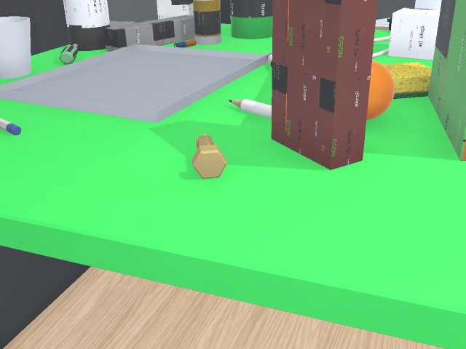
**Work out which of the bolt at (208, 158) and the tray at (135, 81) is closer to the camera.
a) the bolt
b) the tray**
a) the bolt

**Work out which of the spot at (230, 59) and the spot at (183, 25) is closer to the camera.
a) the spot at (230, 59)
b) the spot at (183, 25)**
a) the spot at (230, 59)

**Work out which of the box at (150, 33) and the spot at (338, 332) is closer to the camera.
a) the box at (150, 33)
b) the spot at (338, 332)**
a) the box at (150, 33)

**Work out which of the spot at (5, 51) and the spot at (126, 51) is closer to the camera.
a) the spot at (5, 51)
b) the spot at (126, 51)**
a) the spot at (5, 51)

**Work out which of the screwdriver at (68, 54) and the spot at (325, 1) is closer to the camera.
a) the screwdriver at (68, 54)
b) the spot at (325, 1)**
b) the spot at (325, 1)

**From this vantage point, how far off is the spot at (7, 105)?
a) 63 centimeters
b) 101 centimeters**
a) 63 centimeters

